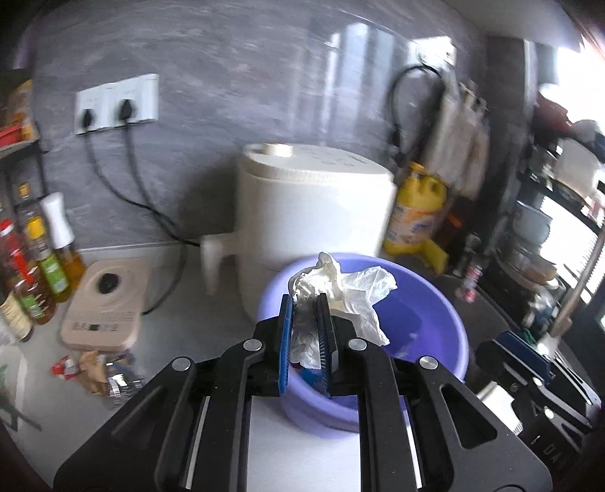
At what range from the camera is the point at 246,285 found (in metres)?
0.327

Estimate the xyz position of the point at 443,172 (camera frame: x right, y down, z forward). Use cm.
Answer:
(34.6, -17.1, 47.4)

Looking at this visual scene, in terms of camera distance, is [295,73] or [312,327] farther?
[295,73]

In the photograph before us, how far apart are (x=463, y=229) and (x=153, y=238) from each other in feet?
2.654

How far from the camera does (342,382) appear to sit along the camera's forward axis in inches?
2.54

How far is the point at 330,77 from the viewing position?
362 mm

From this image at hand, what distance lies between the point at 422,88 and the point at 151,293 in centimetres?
74.2

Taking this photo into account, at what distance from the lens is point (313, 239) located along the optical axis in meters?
0.254

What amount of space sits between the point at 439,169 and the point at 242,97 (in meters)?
0.459

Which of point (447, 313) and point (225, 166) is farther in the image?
point (225, 166)

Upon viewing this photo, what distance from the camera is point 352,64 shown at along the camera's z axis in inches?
14.00

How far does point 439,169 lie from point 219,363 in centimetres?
58.3

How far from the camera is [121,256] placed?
39.3 centimetres

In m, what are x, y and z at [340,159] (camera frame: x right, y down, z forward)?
(0.053, -0.114, 0.302)

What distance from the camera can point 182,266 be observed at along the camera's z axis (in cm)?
44.6

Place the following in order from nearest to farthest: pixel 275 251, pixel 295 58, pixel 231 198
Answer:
1. pixel 275 251
2. pixel 295 58
3. pixel 231 198

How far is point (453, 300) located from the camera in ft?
1.528
